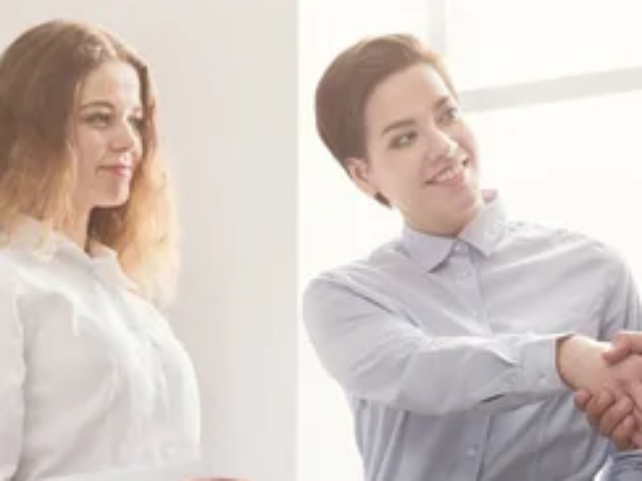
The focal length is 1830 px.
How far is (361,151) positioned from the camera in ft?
8.37

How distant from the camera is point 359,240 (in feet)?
10.5

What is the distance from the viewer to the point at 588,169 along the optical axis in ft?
10.2

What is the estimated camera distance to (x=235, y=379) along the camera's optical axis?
3.03 meters

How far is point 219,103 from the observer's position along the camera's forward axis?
3.14 m

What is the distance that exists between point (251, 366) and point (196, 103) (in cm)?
47

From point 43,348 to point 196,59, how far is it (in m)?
1.05

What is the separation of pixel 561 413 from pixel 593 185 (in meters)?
0.86

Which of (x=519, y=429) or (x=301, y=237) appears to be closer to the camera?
(x=519, y=429)

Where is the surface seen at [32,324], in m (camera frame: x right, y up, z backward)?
(-0.35, -0.10, -2.24)

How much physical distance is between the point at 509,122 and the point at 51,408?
1190 millimetres

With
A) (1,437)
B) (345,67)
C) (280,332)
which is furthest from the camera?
(280,332)

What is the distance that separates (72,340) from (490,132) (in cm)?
113

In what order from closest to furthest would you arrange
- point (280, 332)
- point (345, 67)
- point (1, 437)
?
point (1, 437), point (345, 67), point (280, 332)

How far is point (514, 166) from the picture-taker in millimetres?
3149

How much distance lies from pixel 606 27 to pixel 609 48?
40 millimetres

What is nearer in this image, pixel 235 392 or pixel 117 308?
pixel 117 308

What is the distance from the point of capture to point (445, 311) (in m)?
2.40

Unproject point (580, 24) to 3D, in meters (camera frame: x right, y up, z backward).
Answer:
(0.46, 0.38, -3.22)

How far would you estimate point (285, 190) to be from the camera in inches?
120

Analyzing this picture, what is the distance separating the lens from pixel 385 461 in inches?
92.5

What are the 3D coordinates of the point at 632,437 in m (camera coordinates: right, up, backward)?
(0.36, -0.23, -2.10)

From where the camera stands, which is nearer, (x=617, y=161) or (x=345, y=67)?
(x=345, y=67)
